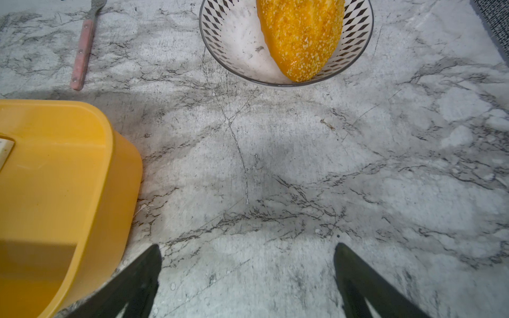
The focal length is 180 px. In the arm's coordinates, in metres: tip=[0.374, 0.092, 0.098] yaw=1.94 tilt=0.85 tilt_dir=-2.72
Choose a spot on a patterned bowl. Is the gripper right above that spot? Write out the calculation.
Patterned bowl: pixel (232, 35)
Where the gripper would land: (253, 245)
Offset right in the picture ≈ -0.029 m
Offset up in the picture ≈ 0.250 m
Picture right, in the arm's axes = (cos(yaw), sin(yaw)) = (cos(1.94), sin(1.94)) = (-0.361, 0.933)
Picture up, in the arm's axes = (-sin(yaw), cos(yaw)) = (-0.933, -0.361)
Move = offset right × picture right + offset up × picture up = -0.029 × (-0.361, 0.933) + 0.250 × (-0.933, -0.361) = (-0.223, -0.117) m
New position = tip + move = (0.374, 0.092) + (-0.223, -0.117) = (0.151, -0.025) m
Length of the move = √((-0.223)² + (-0.117)²) = 0.252 m
Lined up (within 0.02 m)? 0.252 ≥ 0.02, so no
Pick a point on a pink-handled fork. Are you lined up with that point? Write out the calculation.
Pink-handled fork: pixel (85, 30)
Where the gripper would land: (253, 245)
Offset right in the picture ≈ -0.260 m
Offset up in the picture ≈ 0.279 m
Picture right, in the arm's axes = (cos(yaw), sin(yaw)) = (cos(1.94), sin(1.94)) = (-0.361, 0.933)
Picture up, in the arm's axes = (-sin(yaw), cos(yaw)) = (-0.933, -0.361)
Move = offset right × picture right + offset up × picture up = -0.260 × (-0.361, 0.933) + 0.279 × (-0.933, -0.361) = (-0.166, -0.343) m
New position = tip + move = (0.374, 0.092) + (-0.166, -0.343) = (0.208, -0.251) m
Length of the move = √((-0.166)² + (-0.343)²) = 0.381 m
Lined up (within 0.02 m)? 0.381 ≥ 0.02, so no
